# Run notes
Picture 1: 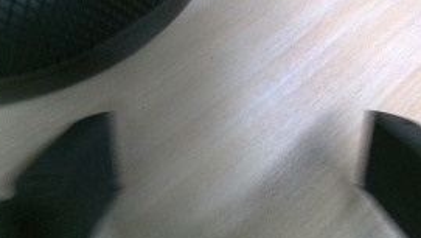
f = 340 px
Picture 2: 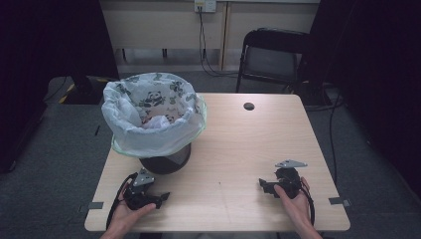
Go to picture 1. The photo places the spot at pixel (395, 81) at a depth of 5.4 inches.
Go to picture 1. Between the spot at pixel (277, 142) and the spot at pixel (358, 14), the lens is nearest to the spot at pixel (277, 142).
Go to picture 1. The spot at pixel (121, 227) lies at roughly 4.2 inches from the camera.
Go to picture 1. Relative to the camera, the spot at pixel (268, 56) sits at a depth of 5.4 inches.
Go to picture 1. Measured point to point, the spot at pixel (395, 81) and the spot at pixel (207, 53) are 3.0 inches apart.
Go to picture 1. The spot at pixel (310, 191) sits 4.5 inches from the camera.
